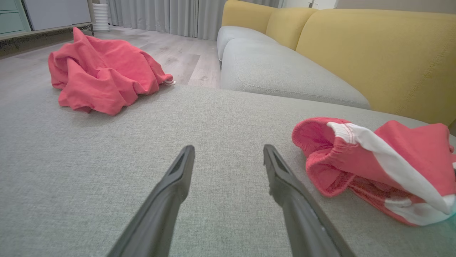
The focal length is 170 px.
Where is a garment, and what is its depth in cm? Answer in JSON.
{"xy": [103, 70], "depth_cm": 25.4}
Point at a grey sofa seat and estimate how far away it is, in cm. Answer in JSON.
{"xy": [265, 69], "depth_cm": 69.2}
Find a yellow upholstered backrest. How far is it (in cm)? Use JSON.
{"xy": [387, 49], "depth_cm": 67.8}
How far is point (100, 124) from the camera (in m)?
0.23
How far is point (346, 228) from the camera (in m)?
0.17
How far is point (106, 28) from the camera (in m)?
2.58
